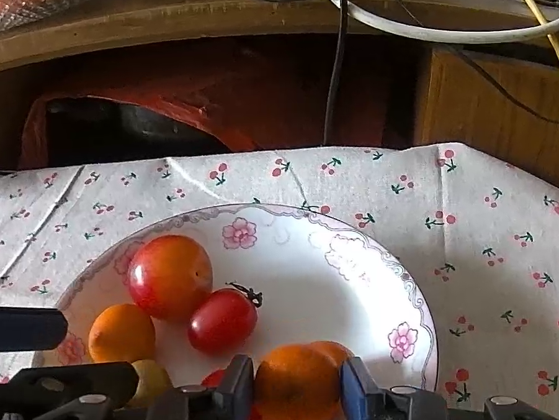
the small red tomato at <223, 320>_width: 0.034m.
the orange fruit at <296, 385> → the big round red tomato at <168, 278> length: 0.103m.
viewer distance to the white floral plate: 0.238m.
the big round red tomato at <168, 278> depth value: 0.213m.
